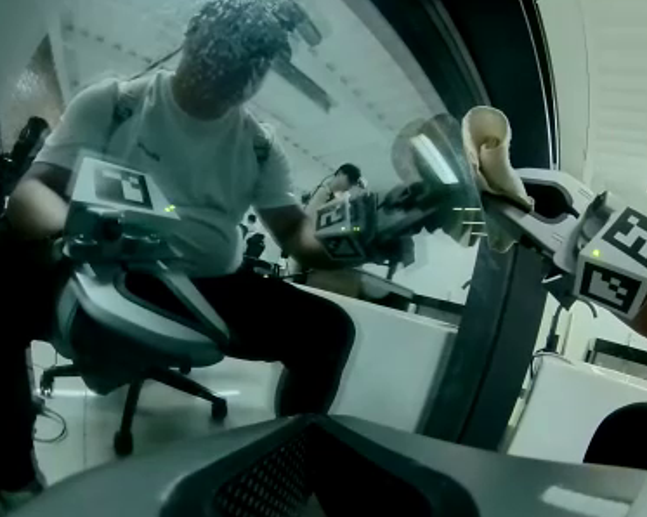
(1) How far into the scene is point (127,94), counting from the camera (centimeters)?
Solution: It's roughly 36.7cm from the lens.
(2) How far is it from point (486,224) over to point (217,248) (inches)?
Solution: Straight line: 18.9in.
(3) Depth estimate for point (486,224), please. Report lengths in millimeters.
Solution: About 293mm.
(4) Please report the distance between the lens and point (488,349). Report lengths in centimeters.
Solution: Roughly 57.0cm.
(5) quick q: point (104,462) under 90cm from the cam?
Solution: Yes
